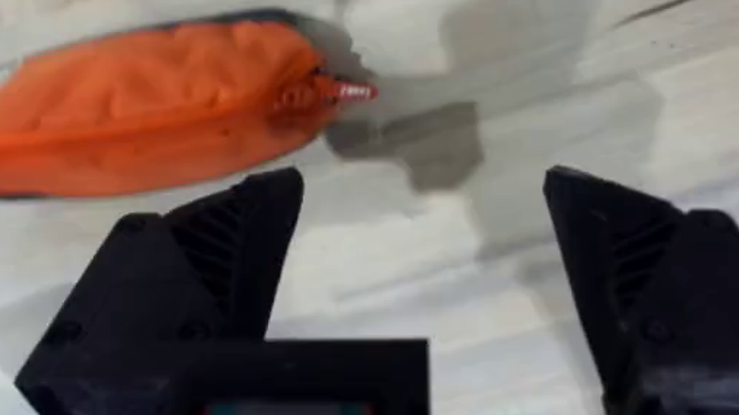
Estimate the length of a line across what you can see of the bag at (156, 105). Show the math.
True size ≈ 7.9 cm
Endpoints: (143, 27), (170, 187)
Apparent size = √((170 - 143)² + (187 - 27)²) = 162 px
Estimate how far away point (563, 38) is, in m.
0.301
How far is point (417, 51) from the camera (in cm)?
30.5
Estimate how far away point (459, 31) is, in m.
0.302
